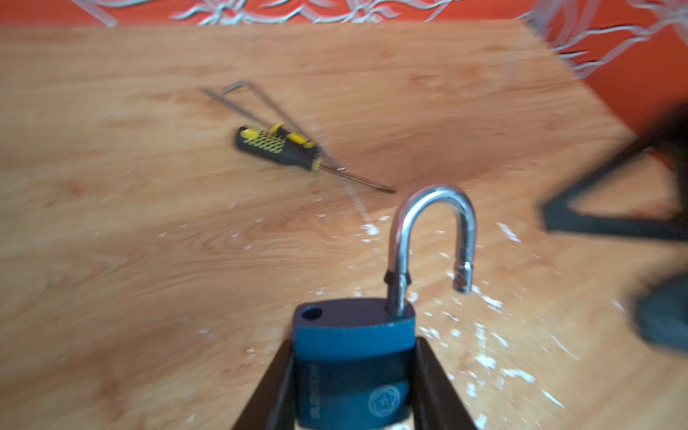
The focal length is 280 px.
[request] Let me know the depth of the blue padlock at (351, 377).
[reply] Around 8.4 centimetres.
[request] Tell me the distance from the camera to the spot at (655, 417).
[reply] Around 28.1 centimetres.
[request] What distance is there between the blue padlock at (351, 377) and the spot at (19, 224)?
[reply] Around 33.7 centimetres.
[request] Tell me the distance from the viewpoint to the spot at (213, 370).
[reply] Around 23.7 centimetres.
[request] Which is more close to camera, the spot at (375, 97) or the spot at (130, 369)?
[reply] The spot at (130, 369).
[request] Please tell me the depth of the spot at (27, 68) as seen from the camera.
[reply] Around 32.6 centimetres.
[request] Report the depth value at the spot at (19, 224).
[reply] Around 25.7 centimetres.
